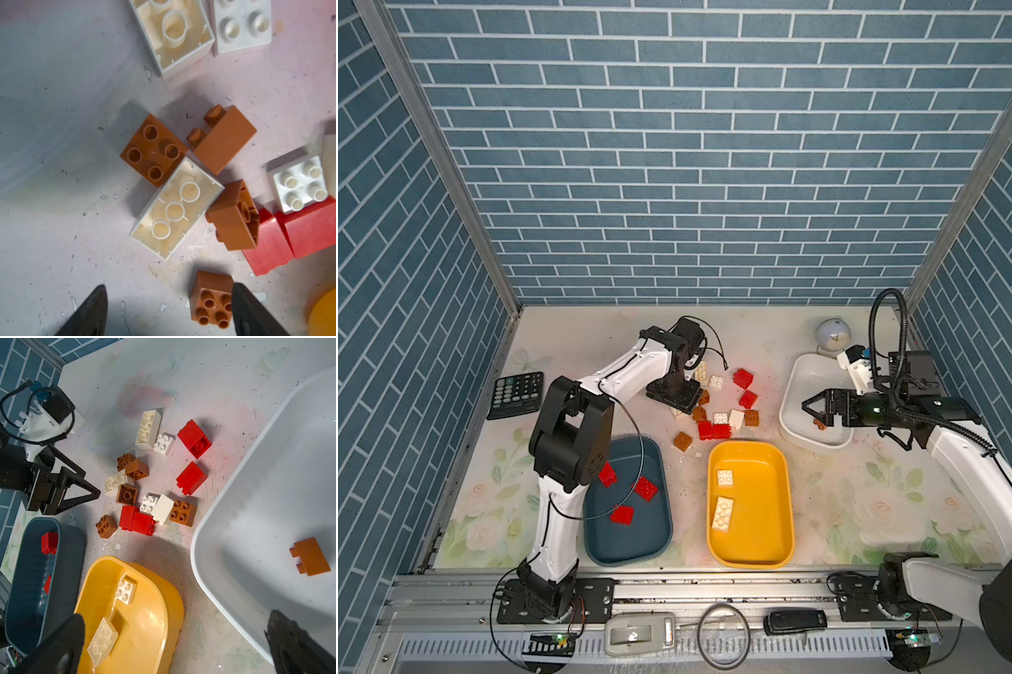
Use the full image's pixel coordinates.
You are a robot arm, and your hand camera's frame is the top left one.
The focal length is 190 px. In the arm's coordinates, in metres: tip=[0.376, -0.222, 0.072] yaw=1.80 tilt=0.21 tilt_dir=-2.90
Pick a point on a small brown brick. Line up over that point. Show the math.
Small brown brick: pixel (212, 299)
Where the gripper would land: (167, 245)
Offset right in the picture ≈ 0.035 m
Offset up in the picture ≈ -0.044 m
Picture right, in the arm's axes = (cos(yaw), sin(yaw)) = (cos(1.80), sin(1.80)) = (-0.227, 0.974)
Picture up, in the arm's axes = (-sin(yaw), cos(yaw)) = (-0.974, -0.227)
Move = offset right * picture right + offset up * picture up = 0.035 * (-0.227, 0.974) + (-0.044) * (-0.974, -0.227) = (0.035, 0.044) m
New position = tip + move = (0.376, -0.222) + (0.035, 0.044) = (0.411, -0.178) m
Length of the move = sqrt(0.035^2 + 0.044^2) = 0.056 m
Lined up before the move (within 0.02 m)? 0.056 >= 0.02, so no
